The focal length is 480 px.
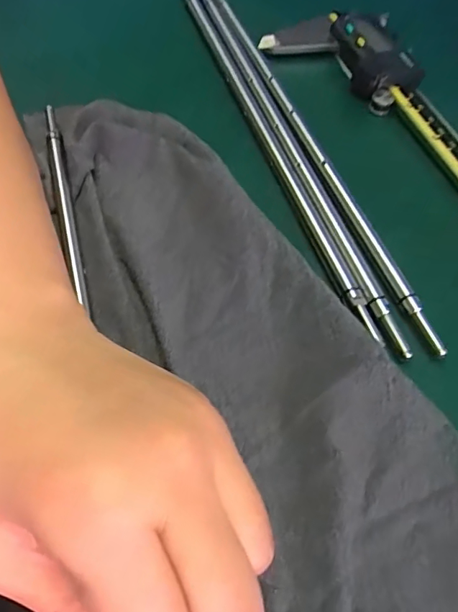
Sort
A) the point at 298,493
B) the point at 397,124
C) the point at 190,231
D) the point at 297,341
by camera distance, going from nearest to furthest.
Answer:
the point at 298,493 → the point at 297,341 → the point at 190,231 → the point at 397,124

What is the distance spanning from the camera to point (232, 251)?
0.677 feet

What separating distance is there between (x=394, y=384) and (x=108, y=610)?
0.398 ft

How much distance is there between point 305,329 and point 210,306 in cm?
3.9

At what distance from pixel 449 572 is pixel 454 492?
2.5 cm

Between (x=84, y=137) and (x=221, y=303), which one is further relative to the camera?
(x=84, y=137)

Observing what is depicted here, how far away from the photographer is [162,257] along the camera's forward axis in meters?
0.21

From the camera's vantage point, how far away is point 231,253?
206mm

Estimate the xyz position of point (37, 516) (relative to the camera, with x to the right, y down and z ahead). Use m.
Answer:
(-0.042, 0.046, 0.098)

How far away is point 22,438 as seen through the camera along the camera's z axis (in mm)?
110

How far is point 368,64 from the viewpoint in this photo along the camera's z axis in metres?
0.28

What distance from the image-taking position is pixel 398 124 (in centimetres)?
27.1

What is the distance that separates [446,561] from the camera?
0.509 feet

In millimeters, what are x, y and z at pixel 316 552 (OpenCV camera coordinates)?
(28, 78, 151)

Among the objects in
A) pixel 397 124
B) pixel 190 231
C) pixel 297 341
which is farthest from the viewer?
pixel 397 124

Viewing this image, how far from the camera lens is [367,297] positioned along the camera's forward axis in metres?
0.21

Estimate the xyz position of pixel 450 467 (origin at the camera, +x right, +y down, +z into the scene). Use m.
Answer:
(0.075, 0.056, 0.169)

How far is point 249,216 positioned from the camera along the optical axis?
0.21 meters

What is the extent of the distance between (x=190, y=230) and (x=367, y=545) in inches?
5.48

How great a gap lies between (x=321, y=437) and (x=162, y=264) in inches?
3.78

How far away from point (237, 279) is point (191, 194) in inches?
1.90

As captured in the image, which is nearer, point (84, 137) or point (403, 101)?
point (84, 137)
